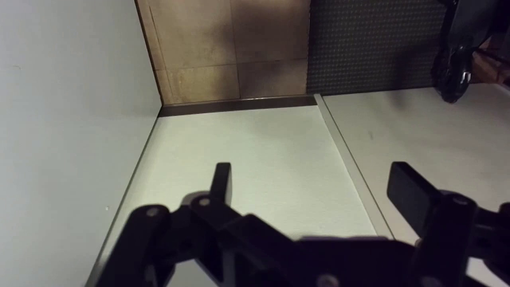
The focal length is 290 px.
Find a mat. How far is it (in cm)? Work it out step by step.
Location: (371, 52)
Edges: (308, 47), (438, 47)
Apparent size = 438 − 308 = 130 px
Real size ≈ 64.9 cm
Distance from the camera = focal length × real size / apparent size = 290 × 64.9 / 130 = 144.8 cm
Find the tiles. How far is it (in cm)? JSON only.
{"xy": [191, 35], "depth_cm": 131.9}
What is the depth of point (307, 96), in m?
1.535
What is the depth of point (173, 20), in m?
1.276
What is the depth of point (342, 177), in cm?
106.0
